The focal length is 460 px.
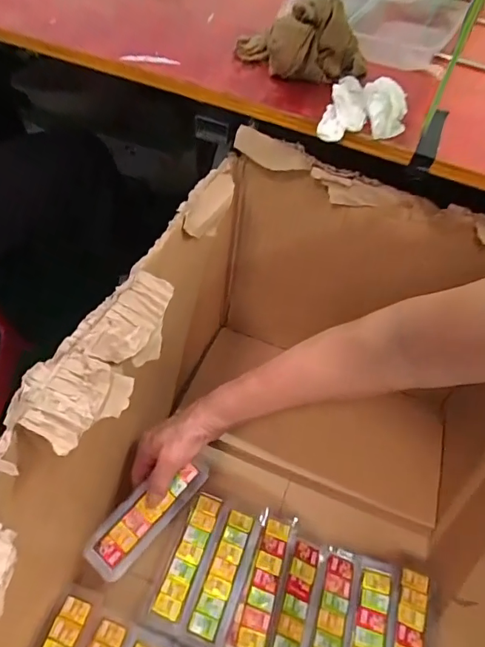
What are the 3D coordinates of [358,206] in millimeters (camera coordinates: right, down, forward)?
(118, -119, 463)

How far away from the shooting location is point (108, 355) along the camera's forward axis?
31.9cm

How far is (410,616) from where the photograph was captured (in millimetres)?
473

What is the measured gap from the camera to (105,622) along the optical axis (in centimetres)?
44.2

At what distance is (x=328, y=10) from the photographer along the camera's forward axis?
0.401 metres

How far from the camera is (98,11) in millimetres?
568

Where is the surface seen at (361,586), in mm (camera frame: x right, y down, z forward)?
(122, 269, 483)

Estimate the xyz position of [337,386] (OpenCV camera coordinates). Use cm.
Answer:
(8.4, 5.5, 40.8)

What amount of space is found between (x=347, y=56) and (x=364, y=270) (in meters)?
0.219

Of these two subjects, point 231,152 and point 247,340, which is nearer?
point 231,152

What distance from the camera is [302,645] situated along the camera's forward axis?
44.4cm

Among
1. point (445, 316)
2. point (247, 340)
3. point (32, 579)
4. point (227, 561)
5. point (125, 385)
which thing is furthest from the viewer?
point (247, 340)

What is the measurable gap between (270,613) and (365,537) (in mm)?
157

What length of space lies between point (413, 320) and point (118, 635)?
0.388 meters

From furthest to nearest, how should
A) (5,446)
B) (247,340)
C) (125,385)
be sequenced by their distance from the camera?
(247,340) > (125,385) > (5,446)

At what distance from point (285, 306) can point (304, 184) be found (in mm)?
202

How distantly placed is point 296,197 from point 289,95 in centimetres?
10.0

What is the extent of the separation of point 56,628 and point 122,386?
27.5cm

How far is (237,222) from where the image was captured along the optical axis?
0.524m

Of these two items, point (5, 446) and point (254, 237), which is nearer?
point (5, 446)

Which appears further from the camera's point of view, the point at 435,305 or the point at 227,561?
the point at 227,561

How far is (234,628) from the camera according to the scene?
45.2 cm

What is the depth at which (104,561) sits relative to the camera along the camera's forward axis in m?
0.450
